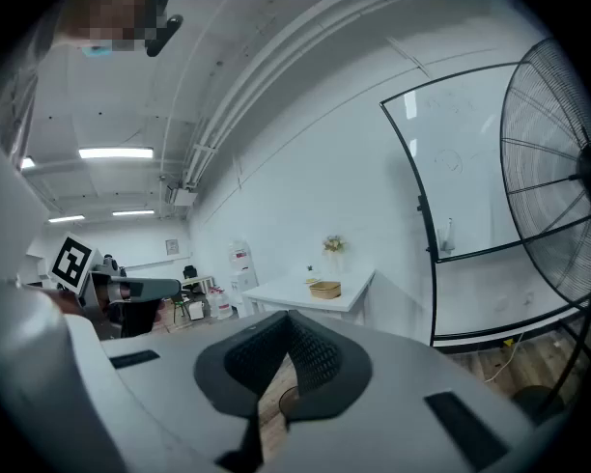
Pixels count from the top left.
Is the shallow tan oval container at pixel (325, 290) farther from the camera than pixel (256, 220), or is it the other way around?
Pixel (256, 220)
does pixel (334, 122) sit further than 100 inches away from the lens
No
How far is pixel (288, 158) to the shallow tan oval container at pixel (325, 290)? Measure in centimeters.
Approximately 138.8 centimeters
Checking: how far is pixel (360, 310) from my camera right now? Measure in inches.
Approximately 44.8 inches
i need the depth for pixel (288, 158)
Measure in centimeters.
Approximately 148.8 centimeters
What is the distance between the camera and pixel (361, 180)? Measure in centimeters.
Approximately 104.6 centimeters
